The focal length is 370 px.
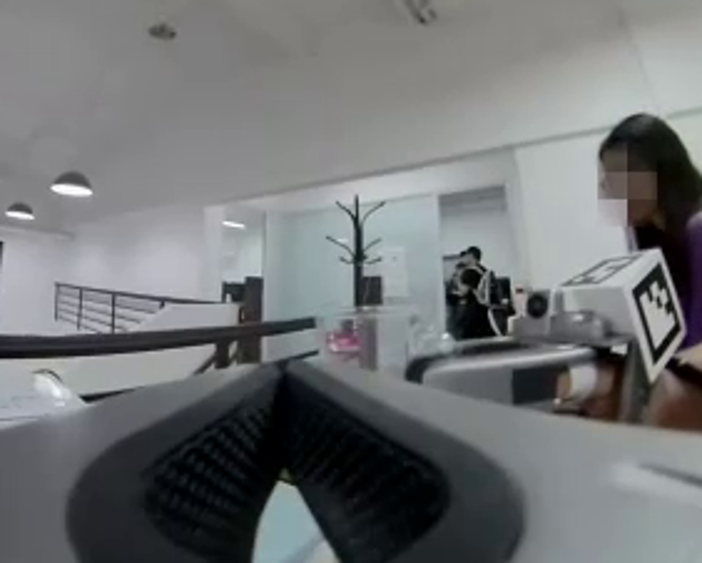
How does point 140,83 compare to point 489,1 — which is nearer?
point 489,1

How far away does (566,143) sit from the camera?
249.9cm

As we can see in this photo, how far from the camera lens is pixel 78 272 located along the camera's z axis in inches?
244.54

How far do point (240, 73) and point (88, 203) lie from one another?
13.167 feet

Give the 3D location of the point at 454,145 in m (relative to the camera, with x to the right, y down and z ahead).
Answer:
(0.847, -1.035, 2.842)

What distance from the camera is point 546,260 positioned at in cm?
269.2

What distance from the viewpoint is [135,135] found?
15.485 ft

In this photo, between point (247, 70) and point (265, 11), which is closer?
point (265, 11)

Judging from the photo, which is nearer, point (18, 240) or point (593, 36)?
point (593, 36)

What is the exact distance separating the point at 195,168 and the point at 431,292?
3.386 m

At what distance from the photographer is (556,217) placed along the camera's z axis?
102.91 inches

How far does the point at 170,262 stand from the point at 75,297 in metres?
2.926

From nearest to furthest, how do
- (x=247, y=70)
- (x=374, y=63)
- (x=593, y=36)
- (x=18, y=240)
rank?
(x=593, y=36), (x=374, y=63), (x=247, y=70), (x=18, y=240)

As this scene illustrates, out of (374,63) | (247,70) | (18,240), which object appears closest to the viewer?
(374,63)

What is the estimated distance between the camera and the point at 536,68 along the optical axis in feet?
8.152

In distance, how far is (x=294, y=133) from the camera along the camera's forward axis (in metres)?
3.519

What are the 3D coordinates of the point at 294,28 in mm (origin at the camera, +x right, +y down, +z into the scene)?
(-457, -2383, 2987)

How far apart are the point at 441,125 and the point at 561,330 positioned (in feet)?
9.693

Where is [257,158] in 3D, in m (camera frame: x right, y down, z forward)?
(-0.982, -1.307, 3.752)

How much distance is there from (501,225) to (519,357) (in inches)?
212.90

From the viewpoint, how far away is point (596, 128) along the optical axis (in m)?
2.356

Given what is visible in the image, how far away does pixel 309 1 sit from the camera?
2.677 meters

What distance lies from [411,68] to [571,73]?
1.293 meters
